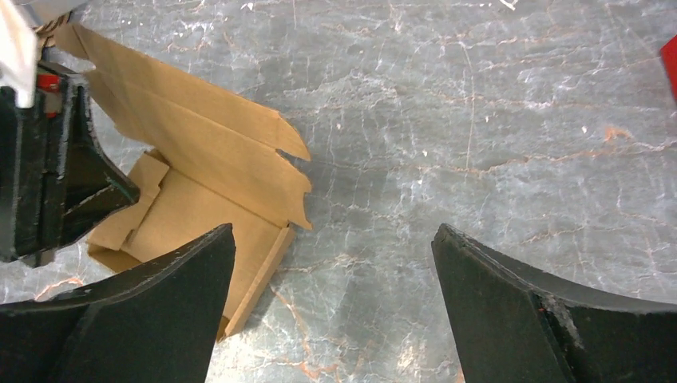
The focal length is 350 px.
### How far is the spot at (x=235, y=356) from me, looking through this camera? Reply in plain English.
Close to 24.5 centimeters.

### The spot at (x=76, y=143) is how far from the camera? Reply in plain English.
Somewhere near 18.3 centimeters.

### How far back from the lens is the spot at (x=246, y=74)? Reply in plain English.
Somewhere near 30.9 centimeters.

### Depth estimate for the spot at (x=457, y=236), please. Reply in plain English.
Its depth is about 12.3 centimeters.

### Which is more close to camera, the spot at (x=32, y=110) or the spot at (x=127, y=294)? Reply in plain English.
That would be the spot at (x=127, y=294).

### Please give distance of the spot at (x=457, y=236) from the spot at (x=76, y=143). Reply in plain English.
roughly 19.7 centimeters

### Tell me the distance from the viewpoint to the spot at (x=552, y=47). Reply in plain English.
I'd estimate 28.5 centimeters.

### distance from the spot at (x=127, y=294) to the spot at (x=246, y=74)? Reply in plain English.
Close to 27.0 centimeters.

